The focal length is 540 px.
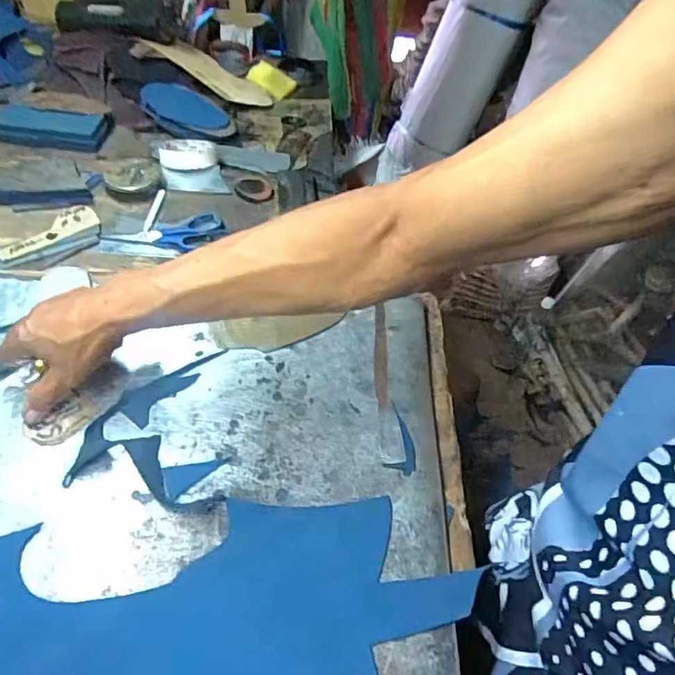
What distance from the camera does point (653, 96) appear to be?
0.218m

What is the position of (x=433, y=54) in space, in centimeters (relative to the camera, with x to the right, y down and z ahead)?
(36.3, -107.0, 203.0)

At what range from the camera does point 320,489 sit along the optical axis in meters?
0.456

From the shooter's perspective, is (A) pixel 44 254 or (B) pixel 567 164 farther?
(A) pixel 44 254

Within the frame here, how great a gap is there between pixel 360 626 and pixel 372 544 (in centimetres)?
5.8

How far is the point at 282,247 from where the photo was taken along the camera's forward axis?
38.0 centimetres

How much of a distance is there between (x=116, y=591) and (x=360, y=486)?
0.202 metres

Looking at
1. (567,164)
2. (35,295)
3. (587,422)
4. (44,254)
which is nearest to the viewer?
(567,164)

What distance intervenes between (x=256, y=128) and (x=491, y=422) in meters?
1.133

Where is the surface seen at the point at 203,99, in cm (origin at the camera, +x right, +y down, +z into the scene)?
(-23.2, -41.2, 91.8)

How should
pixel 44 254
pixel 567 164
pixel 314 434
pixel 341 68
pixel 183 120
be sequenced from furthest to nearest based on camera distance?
pixel 341 68, pixel 183 120, pixel 44 254, pixel 314 434, pixel 567 164

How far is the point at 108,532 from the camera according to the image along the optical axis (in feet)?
1.370

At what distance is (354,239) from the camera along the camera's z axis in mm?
362

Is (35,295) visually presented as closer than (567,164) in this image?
No

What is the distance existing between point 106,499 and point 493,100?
2010 mm

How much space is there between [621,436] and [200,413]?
0.347 m

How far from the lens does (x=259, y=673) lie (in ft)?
1.209

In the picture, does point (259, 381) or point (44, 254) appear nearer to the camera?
point (259, 381)

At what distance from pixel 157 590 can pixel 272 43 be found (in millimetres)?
1036

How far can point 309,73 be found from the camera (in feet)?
3.403

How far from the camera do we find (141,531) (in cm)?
42.0

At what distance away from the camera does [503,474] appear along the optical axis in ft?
5.055

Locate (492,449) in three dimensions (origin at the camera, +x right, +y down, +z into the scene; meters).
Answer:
(0.451, 0.328, 1.598)
